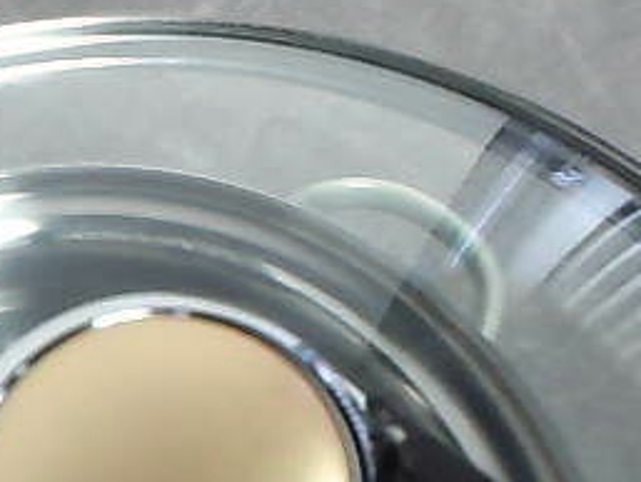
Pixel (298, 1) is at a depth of 0.560 meters.
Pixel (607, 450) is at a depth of 0.198 meters.
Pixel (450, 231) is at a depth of 0.201 meters.
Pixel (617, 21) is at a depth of 0.578 meters.
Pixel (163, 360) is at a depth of 0.110 meters.
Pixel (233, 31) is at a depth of 0.206 meters.
